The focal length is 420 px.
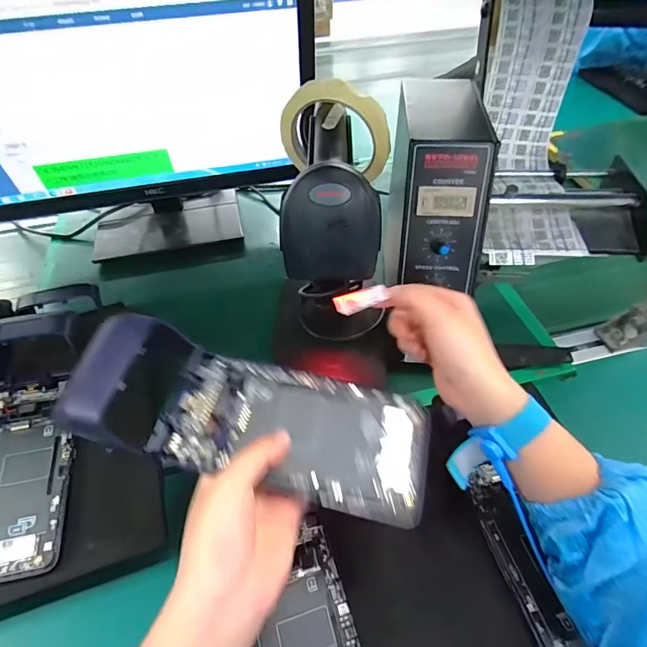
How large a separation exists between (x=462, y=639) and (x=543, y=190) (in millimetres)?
389

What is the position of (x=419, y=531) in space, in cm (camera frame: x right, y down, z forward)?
(8.1, 17.4, 35.4)

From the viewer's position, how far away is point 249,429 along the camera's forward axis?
0.888 feet

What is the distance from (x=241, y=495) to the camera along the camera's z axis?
0.24 m

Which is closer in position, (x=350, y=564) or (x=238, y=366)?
(x=238, y=366)

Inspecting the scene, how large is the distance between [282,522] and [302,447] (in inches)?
1.76

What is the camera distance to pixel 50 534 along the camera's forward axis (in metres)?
0.33

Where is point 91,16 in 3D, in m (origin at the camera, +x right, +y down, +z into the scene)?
(-0.222, -0.292, 0.403)

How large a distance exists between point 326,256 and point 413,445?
0.457 ft

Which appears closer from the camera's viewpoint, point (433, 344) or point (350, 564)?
point (433, 344)

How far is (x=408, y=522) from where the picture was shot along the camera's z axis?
0.25m

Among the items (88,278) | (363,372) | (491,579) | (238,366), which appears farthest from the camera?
(88,278)

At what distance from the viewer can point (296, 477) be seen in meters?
0.26

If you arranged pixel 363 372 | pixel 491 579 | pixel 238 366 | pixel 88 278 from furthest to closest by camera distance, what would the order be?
pixel 88 278 > pixel 363 372 > pixel 491 579 > pixel 238 366

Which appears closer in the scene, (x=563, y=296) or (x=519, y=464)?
(x=519, y=464)

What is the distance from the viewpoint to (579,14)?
1.234 ft

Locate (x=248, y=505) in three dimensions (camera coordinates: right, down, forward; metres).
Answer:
(-0.043, 0.103, 0.240)

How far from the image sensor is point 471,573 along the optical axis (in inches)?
13.29

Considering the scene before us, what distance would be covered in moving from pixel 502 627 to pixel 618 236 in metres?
0.36

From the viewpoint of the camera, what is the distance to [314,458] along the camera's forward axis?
0.26 m

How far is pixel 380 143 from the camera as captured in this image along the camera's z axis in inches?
14.30

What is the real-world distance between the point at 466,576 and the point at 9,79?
64.0cm

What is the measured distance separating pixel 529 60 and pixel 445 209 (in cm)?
17.1
